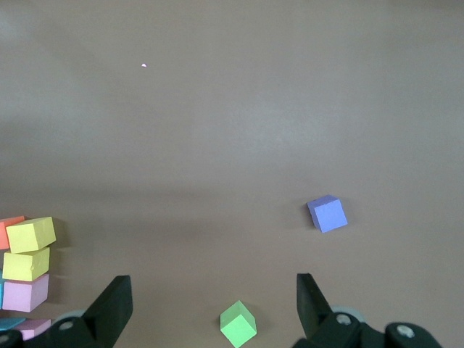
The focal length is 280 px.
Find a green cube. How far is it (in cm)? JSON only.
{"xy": [238, 324], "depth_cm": 62.0}
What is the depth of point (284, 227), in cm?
66.4
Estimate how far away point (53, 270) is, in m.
0.670
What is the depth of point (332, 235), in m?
0.667
